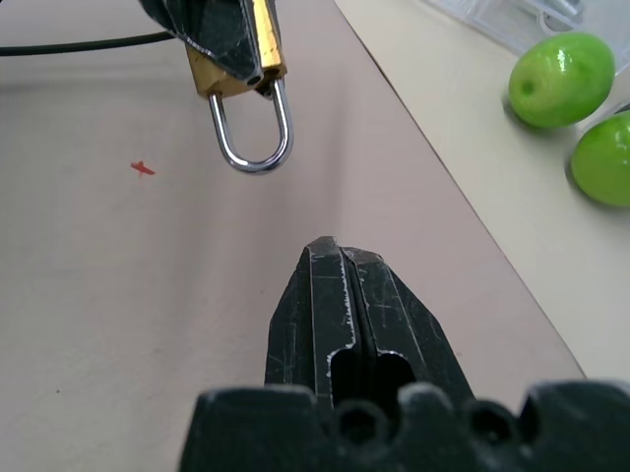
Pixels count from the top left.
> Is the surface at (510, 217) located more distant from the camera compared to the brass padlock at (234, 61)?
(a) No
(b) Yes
(b)
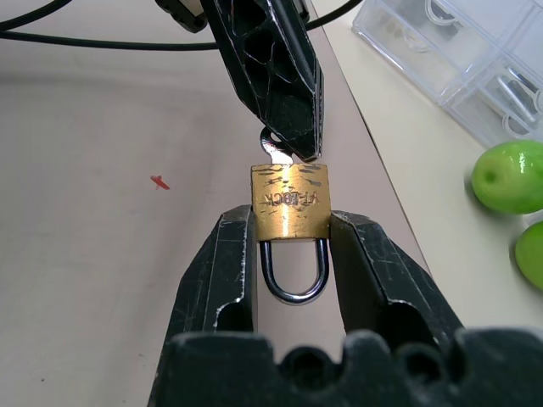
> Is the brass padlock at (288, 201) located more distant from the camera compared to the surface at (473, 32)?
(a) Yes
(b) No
(b)
